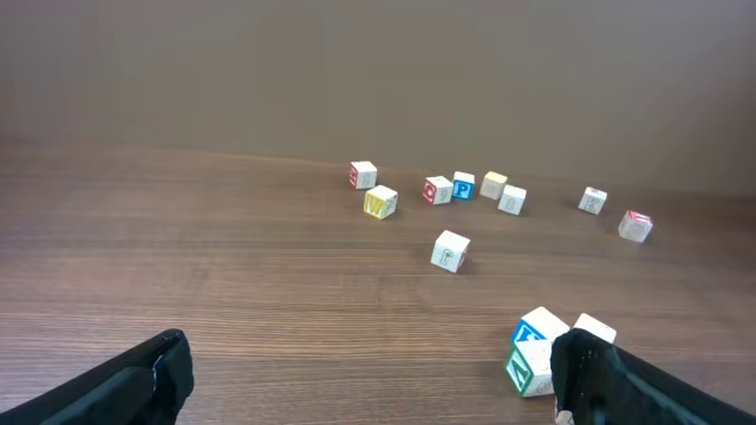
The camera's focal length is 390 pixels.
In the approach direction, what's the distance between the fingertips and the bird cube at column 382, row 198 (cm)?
36.2

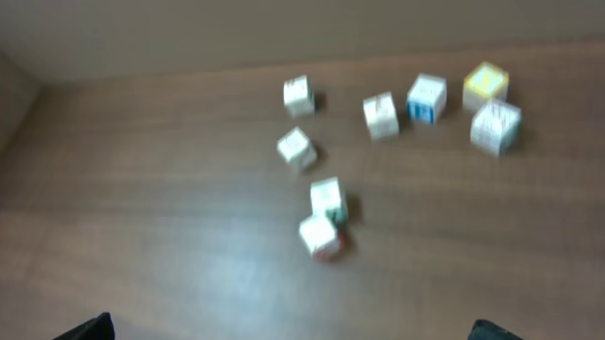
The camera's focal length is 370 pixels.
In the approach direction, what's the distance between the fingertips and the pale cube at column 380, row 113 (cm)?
31.9

